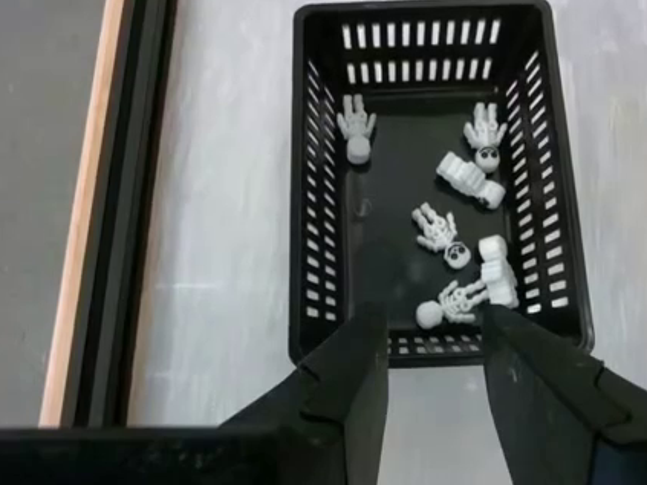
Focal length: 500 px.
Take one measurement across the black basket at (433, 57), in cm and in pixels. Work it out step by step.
Actual size ~ 11.2 cm
Edges: (291, 188), (572, 177)
Size in the image = sqrt((572 - 291)**2 + (188 - 177)**2) = 281 px
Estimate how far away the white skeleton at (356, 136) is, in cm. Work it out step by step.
Actual size ~ 3.6 cm
Edges: (356, 95), (356, 164)
Size in the image = 164 - 95 = 69 px
Distance = focal length * actual size / size in the image = 500 * 3.6 / 69 = 26.1 cm
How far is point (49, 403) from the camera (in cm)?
23.3
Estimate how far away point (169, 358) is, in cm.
23.9
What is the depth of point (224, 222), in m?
0.254
